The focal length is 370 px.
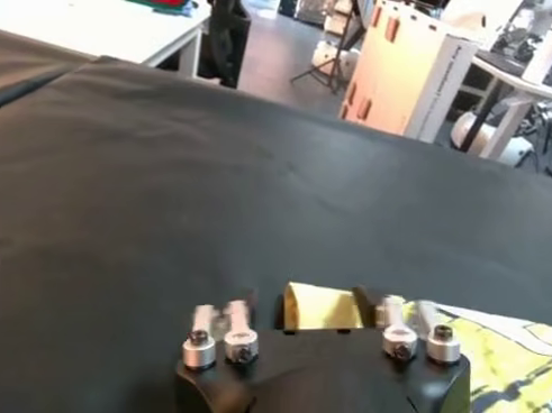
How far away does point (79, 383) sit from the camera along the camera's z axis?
16.8 centimetres

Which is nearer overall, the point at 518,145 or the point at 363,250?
the point at 363,250

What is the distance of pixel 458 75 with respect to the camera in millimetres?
1047

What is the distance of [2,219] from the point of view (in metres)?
0.23

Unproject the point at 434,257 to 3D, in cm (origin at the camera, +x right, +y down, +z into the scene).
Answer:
(13.5, 4.3, 30.6)

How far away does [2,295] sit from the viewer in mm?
193

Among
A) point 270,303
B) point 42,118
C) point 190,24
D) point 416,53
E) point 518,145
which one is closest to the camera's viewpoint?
point 270,303

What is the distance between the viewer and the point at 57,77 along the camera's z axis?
1.320 feet

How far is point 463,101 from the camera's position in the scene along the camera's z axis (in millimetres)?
3545

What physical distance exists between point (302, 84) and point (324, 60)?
64.6 centimetres

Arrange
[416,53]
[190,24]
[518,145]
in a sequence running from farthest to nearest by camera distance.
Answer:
1. [518,145]
2. [416,53]
3. [190,24]

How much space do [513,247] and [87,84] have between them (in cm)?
47.0

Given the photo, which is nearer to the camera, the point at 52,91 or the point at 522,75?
the point at 52,91

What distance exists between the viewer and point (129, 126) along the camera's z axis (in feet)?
1.18

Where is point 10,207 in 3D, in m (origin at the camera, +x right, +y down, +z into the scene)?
(-0.169, 0.000, 0.242)

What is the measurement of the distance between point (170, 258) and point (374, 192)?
0.709ft

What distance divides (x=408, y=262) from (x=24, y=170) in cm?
29.8

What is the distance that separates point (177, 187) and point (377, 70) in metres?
1.33

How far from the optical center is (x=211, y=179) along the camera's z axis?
0.32 metres

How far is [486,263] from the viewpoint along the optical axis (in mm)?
317

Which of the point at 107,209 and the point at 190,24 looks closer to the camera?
the point at 107,209

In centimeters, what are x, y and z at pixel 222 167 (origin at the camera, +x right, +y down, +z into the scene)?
(-4.8, -3.5, 33.8)

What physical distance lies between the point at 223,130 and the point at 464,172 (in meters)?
0.31
